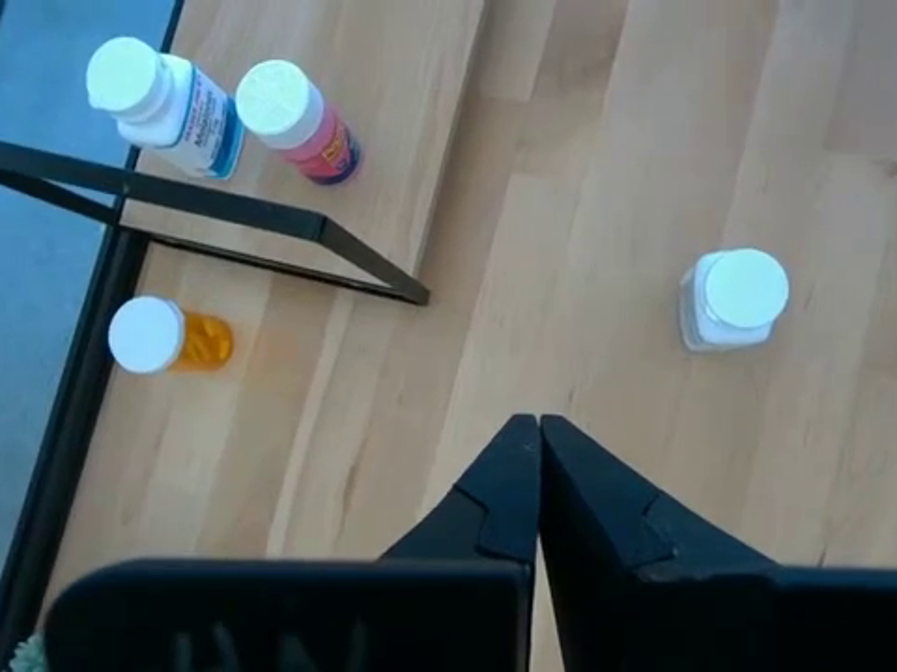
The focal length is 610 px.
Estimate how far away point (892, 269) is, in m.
0.363
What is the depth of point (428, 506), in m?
0.386
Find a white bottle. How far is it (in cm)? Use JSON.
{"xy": [163, 99], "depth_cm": 30.4}
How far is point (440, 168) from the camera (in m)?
0.360
